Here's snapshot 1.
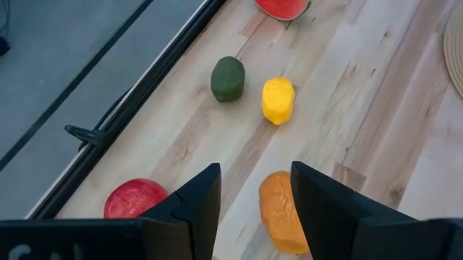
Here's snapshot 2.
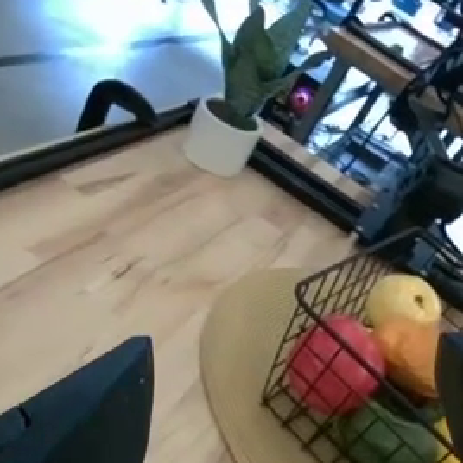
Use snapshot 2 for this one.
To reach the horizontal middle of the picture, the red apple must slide left.
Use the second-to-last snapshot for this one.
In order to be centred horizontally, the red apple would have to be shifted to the right.
